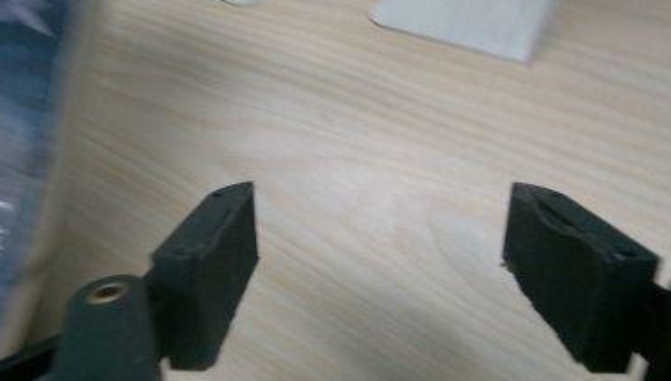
the point at (323, 286) or the point at (635, 275) in front:
The point at (635, 275)
the point at (94, 212) z distance from camera:
6.2 inches
the point at (635, 275) → the point at (323, 286) length:
3.7 inches
farther from camera (the point at (361, 22) vs the point at (289, 358)):
The point at (361, 22)
